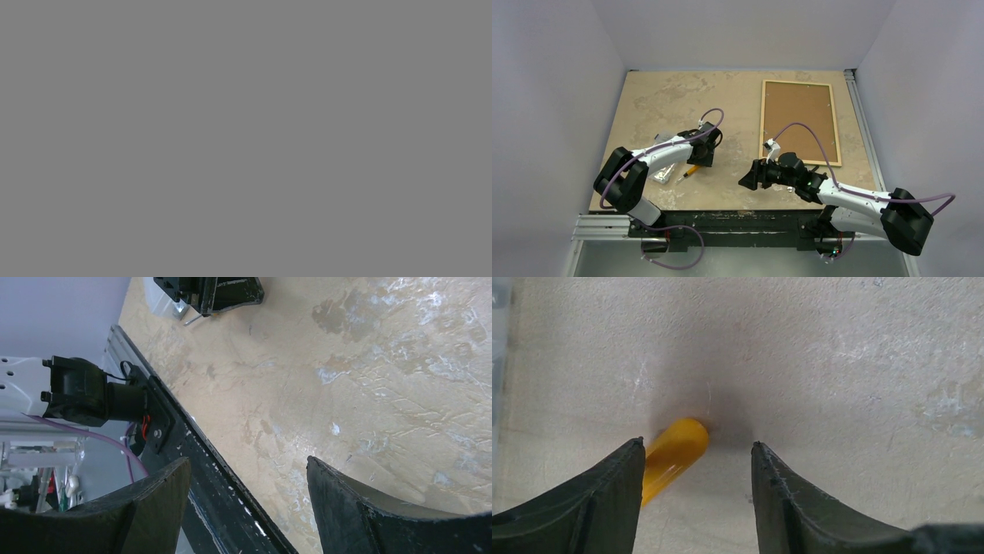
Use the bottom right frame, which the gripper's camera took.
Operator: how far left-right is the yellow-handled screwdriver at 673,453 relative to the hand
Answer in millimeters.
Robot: Best guess: 10 mm left.
